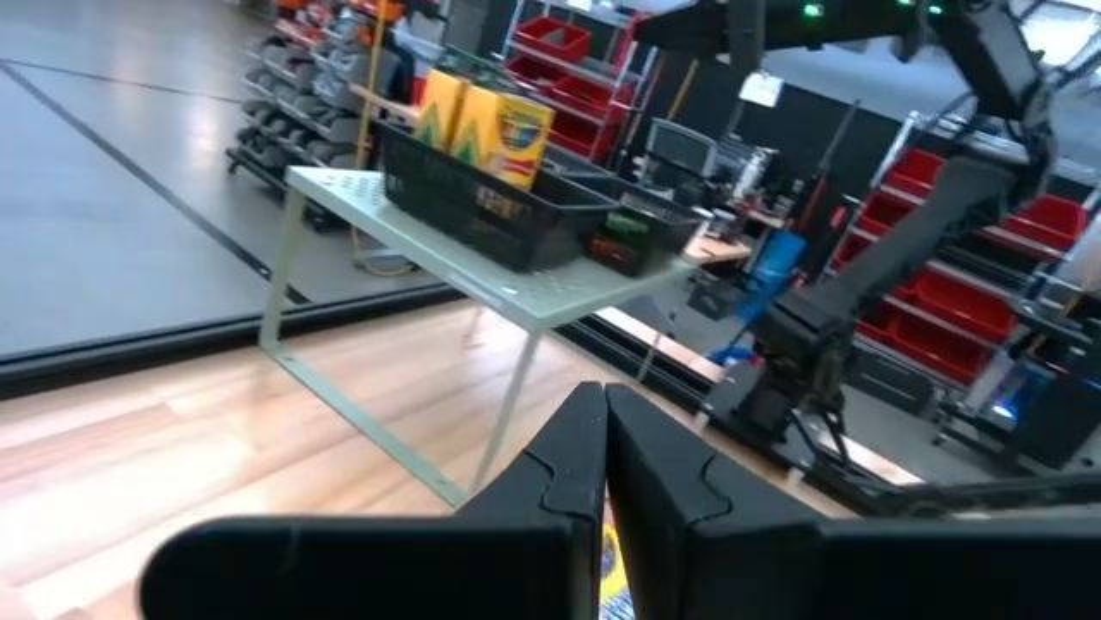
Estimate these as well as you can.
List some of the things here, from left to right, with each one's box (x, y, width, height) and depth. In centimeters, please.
1. metal storage rack: [227, 0, 172, 191]; 269.7 cm
2. black plastic basket: [378, 124, 238, 148]; 34.5 cm
3. yellow crayon box: [413, 69, 57, 83]; 37.6 cm
4. yellow crayon box: [451, 86, 103, 103]; 38.1 cm
5. metal storage rack: [501, 0, 156, 162]; 390.6 cm
6. red plastic bin: [516, 16, 76, 46]; 439.8 cm
7. red plastic bin: [549, 114, 67, 48]; 415.1 cm
8. red plastic bin: [550, 76, 83, 46]; 414.0 cm
9. black plastic basket: [566, 174, 138, 102]; 43.9 cm
10. computer monitor: [647, 119, 70, 60]; 267.6 cm
11. metal storage rack: [822, 112, 279, 284]; 312.2 cm
12. red plastic bin: [891, 313, 98, 73]; 326.1 cm
13. red plastic bin: [917, 270, 100, 73]; 320.7 cm
14. red plastic bin: [1001, 196, 86, 55]; 306.7 cm

